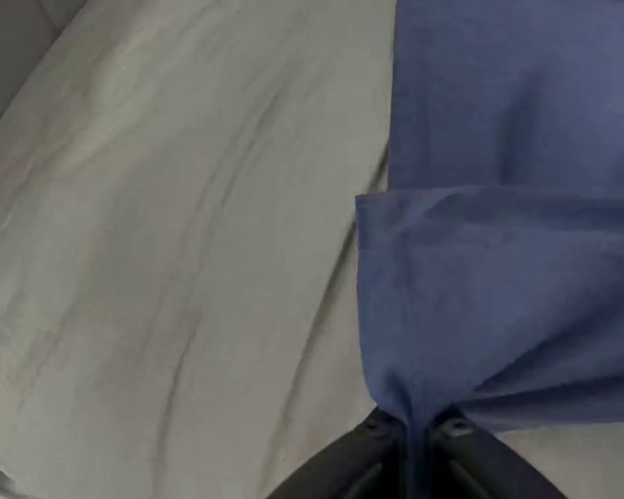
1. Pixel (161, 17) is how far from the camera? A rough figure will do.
13 inches
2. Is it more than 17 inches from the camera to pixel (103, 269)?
nope
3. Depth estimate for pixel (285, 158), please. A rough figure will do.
8 inches
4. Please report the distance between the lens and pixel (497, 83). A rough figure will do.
7 inches
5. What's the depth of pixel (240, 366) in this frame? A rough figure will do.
6 inches
